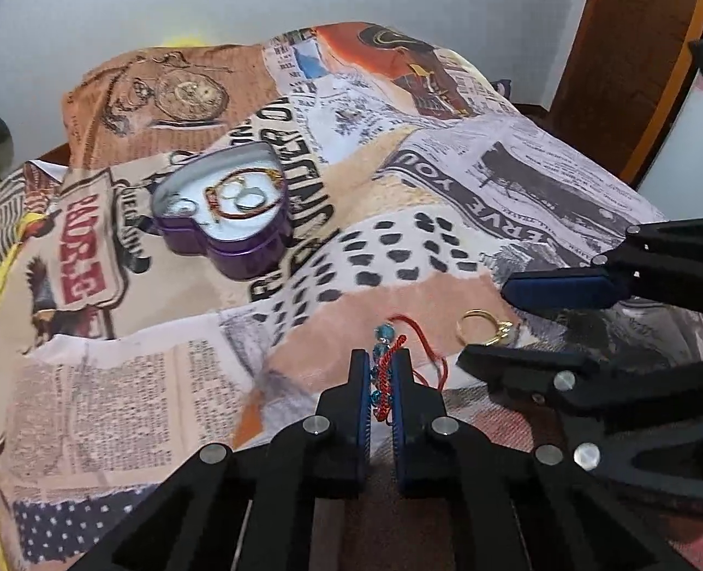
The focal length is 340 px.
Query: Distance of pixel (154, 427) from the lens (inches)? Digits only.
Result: 5.3
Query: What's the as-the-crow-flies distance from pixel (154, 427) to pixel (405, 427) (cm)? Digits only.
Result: 12.9
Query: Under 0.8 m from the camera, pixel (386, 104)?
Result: Yep.
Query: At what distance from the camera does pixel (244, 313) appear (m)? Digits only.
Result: 0.186
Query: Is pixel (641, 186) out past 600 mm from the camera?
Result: Yep.
